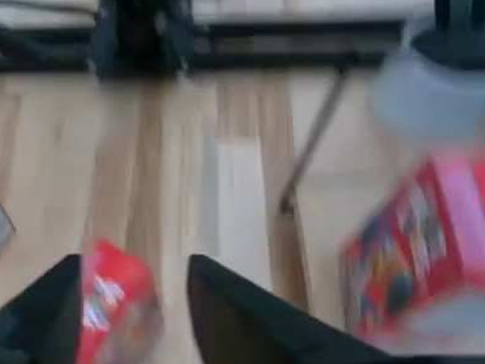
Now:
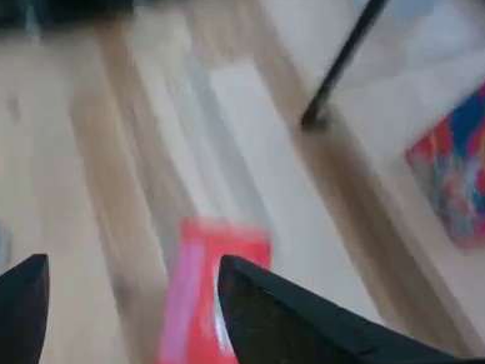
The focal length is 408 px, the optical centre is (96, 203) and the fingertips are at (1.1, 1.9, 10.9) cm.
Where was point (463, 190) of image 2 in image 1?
[358, 295]
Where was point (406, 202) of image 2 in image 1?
[318, 291]
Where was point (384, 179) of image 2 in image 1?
[309, 267]
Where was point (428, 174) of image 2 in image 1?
[342, 274]
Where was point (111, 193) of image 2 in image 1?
[102, 215]
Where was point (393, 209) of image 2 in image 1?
[309, 294]
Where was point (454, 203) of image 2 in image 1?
[351, 303]
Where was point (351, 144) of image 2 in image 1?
[299, 229]
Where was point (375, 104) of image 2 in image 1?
[329, 205]
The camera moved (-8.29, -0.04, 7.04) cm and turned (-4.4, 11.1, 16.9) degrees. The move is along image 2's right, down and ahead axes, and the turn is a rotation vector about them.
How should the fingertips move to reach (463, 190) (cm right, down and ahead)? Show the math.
Same point in image 1: (358, 295)
Lens distortion: small
With the camera's turn undone = (358, 295) rotated by (4.4, -11.1, -16.9) degrees = (266, 195)
Shift in x = 266 - 463 = -197 px
Pixels from centre = 266 - 96 = 170 px
Depth = (focal length * move right - pixels from centre * move ahead) / shift = (408 * (-8.29) - 170 * 7.04) / (-197) = (-3382.32 - 1196.8) / (-197) = -4579.12 / (-197) = 23.2 cm
Right of the camera ~ 21.2 cm
Down from the camera ~ -0.7 cm
From the fingertips = (right, down, depth) - fingertips = (21.2, -0.7, 23.2) - (1.1, 1.9, 10.9) = (20.1, -2.6, 12.3) cm
If I closed now, would that point be between the fingertips? no
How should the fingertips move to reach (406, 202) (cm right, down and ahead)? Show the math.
Same point in image 1: (318, 291)
Lens distortion: small
With the camera's turn undone = (318, 291) rotated by (4.4, -11.1, -16.9) degrees = (234, 202)
Shift in x = 234 - 406 = -172 px
Pixels from centre = 234 - 96 = 138 px
Depth = (focal length * move right - pixels from centre * move ahead) / shift = (408 * (-8.29) - 138 * 7.04) / (-172) = (-3382.32 - 971.52) / (-172) = -4353.84 / (-172) = 25.3 cm
Right of the camera ~ 19.5 cm
Down from the camera ~ -0.1 cm
From the fingertips = (right, down, depth) - fingertips = (19.5, -0.1, 25.3) - (1.1, 1.9, 10.9) = (18.4, -2.0, 14.4) cm
If I closed now, would that point be between the fingertips? no
